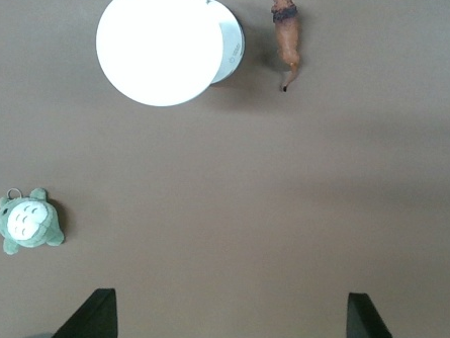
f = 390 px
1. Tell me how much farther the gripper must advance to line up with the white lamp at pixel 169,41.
0.213 m
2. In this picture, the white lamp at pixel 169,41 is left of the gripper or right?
left
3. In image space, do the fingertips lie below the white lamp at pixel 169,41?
yes
